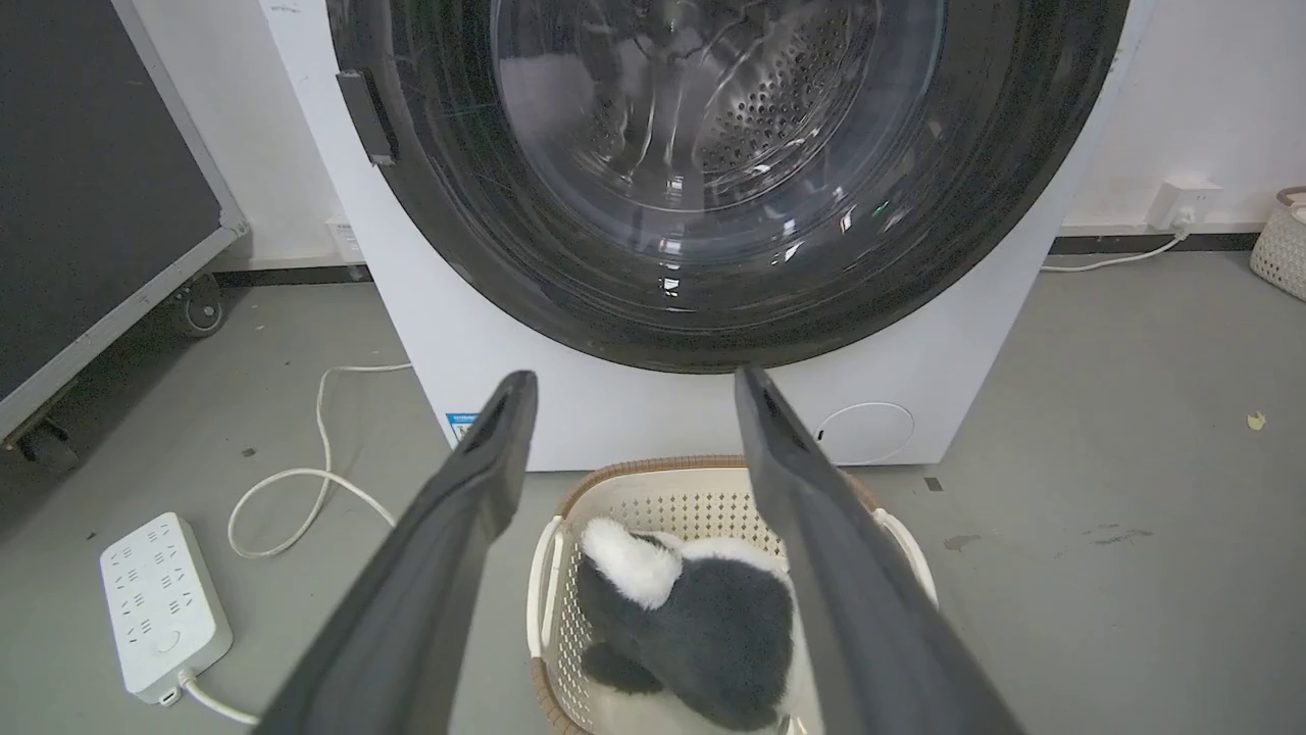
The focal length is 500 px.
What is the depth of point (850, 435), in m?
0.582
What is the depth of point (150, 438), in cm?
79.5
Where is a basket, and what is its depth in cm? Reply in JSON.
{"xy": [682, 496], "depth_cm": 50.6}
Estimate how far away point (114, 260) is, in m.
0.778
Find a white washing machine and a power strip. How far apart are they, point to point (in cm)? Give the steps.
White washing machine: at (673, 190), depth ≈ 43.6 cm
Power strip: at (165, 610), depth ≈ 53.5 cm
Offset in the image plane ≈ 71.4 cm
Depth offset = 53.5 - 43.6 = 9.9 cm
Total distance = sqrt(offset in the image plane^2 + depth offset^2) = sqrt(71.4^2 + 9.9^2) = 72.1 cm
